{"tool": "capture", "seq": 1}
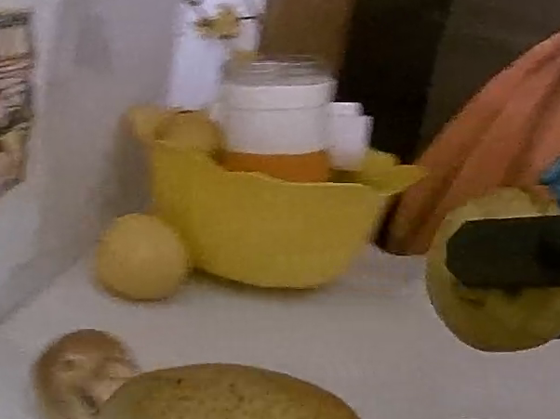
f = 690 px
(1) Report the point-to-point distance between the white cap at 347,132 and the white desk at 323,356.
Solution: 19.4cm
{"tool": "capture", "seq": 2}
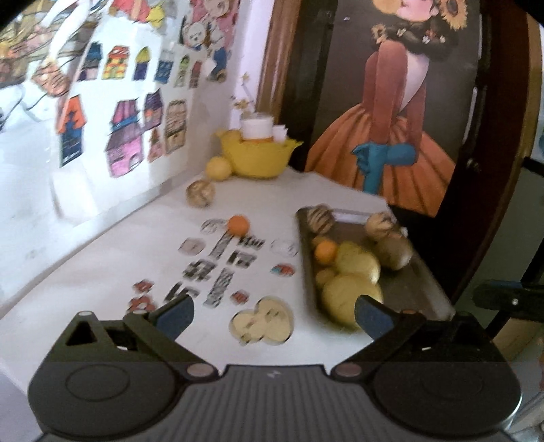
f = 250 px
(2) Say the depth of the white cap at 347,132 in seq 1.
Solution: 53.0cm
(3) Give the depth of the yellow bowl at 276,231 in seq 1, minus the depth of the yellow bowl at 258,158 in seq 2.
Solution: -10.4cm
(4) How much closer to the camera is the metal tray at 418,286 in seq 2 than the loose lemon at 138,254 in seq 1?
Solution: 11.3cm
